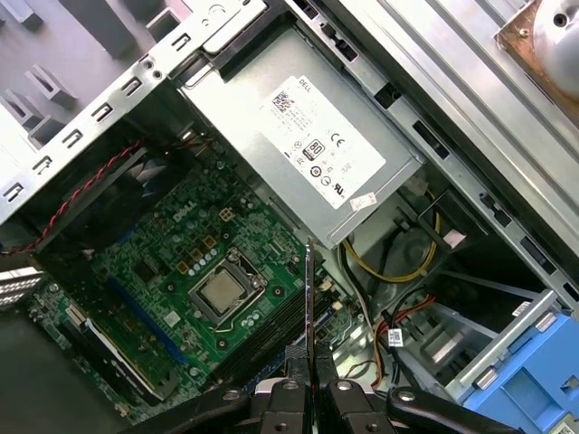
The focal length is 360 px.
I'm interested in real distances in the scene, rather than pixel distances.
> What's the spatial distance between pixel (346, 388) and pixel (297, 163)? Reply in plain English.
Roughly 13.6 centimetres.
> Give the range difference of pixel (446, 306) relative to pixel (346, 388). Reply in plain English.
Pixel (446, 306) sits 19.1 centimetres further back.
> Which one is more distant from the lens: pixel (510, 121) or pixel (14, 362)? Reply in plain English.
The farther one is pixel (510, 121).
> Pixel (215, 282) is how far from the camera? Reply in plain English.
34.6 centimetres or so.
> From where the camera stands, is pixel (453, 282) or pixel (297, 163) closer? Reply in plain English.
The closer one is pixel (297, 163).
> how far apart pixel (14, 362) and pixel (215, 282)
Reply in plain English.
Straight line: 18.0 centimetres.
> how far is pixel (510, 121) from pixel (446, 306) in real life
Reply in plain English.
Just about 21.5 centimetres.
